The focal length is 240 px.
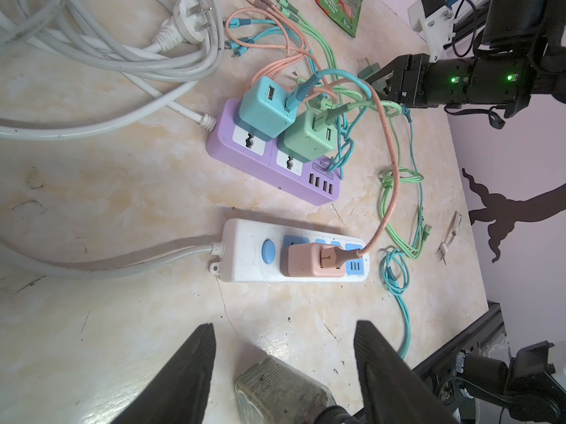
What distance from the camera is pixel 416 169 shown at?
1.569 ft

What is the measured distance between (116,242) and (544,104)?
893 mm

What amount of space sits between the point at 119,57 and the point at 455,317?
2.123 feet

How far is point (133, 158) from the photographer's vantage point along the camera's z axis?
19.4 centimetres

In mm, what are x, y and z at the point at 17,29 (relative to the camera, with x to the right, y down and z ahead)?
(-161, -103, 139)

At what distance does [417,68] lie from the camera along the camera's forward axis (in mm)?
323

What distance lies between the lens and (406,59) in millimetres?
332

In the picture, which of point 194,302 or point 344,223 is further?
point 344,223

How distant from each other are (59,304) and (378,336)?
195 millimetres

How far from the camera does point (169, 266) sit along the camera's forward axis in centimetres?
19.9

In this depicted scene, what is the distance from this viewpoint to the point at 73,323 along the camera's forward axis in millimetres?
161

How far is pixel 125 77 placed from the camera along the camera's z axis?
198mm

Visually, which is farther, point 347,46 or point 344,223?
point 347,46

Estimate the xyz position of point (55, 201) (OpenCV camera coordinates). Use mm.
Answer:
(-157, -7, 163)

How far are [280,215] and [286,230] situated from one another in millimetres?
37

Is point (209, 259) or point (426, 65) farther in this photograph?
point (426, 65)

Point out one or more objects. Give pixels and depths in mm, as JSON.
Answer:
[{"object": "pink adapter", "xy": [310, 260], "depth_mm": 194}]

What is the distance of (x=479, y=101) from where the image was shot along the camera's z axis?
1.003 feet
